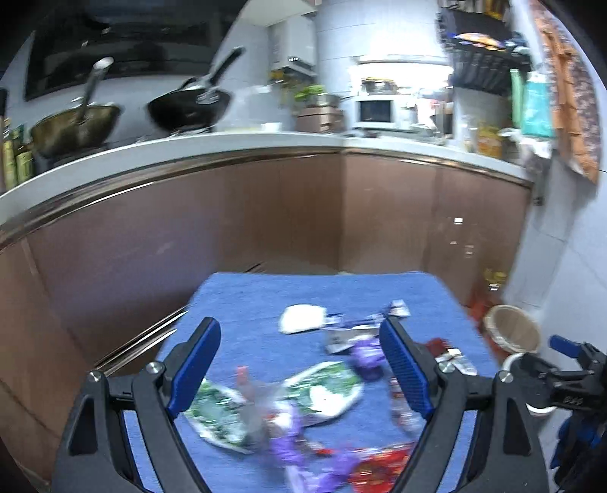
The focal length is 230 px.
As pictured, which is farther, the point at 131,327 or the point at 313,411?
the point at 131,327

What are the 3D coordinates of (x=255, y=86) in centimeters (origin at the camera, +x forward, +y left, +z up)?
(109.9, 26.5, 100.0)

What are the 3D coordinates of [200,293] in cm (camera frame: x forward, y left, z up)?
(48.7, 22.5, -8.7)

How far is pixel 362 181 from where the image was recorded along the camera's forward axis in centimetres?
101.4

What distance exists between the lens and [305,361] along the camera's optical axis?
0.332m

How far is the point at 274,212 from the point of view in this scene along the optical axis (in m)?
0.707

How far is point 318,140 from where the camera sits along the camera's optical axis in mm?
787

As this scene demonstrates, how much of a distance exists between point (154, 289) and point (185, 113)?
20.78 inches

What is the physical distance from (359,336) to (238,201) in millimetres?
441

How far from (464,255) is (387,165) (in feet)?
1.742

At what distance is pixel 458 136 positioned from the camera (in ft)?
3.394

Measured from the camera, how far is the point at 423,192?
87.3 centimetres

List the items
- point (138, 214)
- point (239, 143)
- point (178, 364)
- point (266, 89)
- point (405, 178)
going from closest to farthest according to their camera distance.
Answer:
point (178, 364), point (138, 214), point (239, 143), point (405, 178), point (266, 89)

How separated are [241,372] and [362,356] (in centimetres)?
16.1

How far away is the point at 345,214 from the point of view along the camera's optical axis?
112.9 cm

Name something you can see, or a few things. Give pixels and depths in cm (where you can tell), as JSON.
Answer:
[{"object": "red foil wrapper", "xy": [379, 470]}, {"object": "green-and-white plastic packet", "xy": [323, 387], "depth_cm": 26.3}, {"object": "white crumpled paper", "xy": [301, 319], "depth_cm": 39.7}]

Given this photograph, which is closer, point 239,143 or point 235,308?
point 235,308

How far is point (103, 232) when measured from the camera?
11.96 inches
